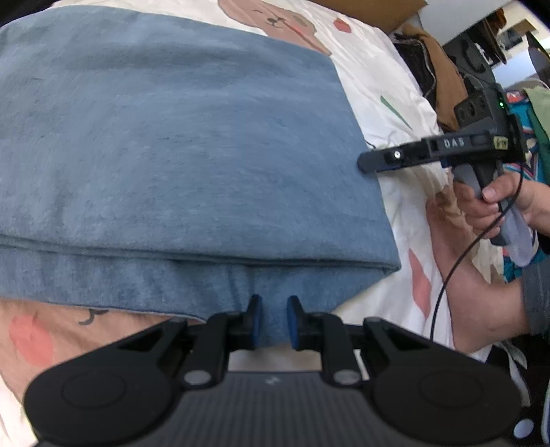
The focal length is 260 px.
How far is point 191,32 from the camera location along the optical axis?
17.5cm

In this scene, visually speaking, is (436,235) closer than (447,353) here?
No

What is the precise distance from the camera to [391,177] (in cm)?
28.2

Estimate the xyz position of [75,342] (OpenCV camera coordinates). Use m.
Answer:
(-0.120, 0.061, 0.111)

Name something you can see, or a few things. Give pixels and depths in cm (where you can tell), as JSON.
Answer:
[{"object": "cardboard box", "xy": [371, 10]}, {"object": "bed sheet", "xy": [392, 92]}, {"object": "blue cloth", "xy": [178, 151], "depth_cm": 15.2}]

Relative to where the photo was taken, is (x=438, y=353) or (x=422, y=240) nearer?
(x=438, y=353)

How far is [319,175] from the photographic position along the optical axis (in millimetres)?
200

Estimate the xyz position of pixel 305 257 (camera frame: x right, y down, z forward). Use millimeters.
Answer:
(21, 10, 171)

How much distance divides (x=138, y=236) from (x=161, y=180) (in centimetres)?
3.9

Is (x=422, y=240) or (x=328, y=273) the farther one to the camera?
(x=422, y=240)

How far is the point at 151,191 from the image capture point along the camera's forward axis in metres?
0.138

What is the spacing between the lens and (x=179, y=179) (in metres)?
0.147

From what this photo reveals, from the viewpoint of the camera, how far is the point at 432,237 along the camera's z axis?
304mm

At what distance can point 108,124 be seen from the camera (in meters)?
0.137

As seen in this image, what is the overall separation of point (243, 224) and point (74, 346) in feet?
0.442

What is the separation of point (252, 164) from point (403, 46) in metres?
0.684

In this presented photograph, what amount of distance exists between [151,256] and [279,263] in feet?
0.266

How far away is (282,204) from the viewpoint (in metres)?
0.173
